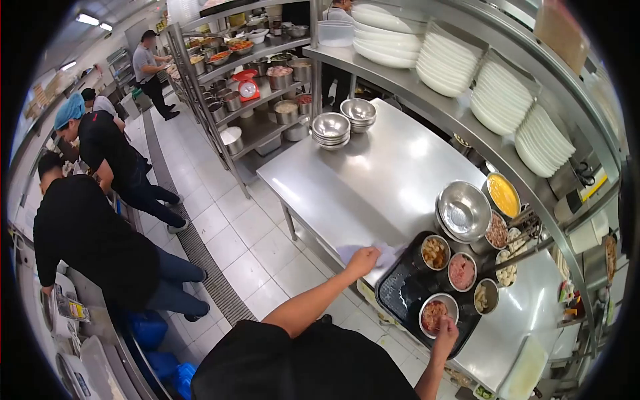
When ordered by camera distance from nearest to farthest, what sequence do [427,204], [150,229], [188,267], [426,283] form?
[426,283] < [427,204] < [188,267] < [150,229]

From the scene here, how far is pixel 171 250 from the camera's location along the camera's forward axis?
1471mm

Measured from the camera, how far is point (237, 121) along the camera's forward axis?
157.2 cm

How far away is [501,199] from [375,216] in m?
0.634

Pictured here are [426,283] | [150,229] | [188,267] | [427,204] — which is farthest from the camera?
[150,229]

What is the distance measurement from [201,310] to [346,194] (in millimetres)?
1398

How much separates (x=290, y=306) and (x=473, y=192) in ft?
2.477

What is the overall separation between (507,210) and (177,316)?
2254 mm

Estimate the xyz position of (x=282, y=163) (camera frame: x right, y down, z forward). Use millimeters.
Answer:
(-181, -202, 925)

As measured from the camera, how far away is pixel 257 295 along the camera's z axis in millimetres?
1433

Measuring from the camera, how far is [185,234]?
163.6 centimetres

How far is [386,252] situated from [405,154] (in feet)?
2.117

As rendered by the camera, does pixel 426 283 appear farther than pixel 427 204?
No

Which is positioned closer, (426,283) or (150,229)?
(426,283)

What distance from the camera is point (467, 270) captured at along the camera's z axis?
1.822 ft

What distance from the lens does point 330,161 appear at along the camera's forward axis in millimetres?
905

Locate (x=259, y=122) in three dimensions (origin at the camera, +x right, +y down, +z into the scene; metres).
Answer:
(-0.514, -0.706, 1.557)

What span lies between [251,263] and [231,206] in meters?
0.551

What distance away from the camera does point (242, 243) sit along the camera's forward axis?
62.14 inches

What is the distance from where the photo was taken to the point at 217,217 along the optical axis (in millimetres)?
1686

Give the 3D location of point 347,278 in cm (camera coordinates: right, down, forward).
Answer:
(6.8, 18.9, 51.8)

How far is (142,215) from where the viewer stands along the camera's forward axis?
169.6 centimetres
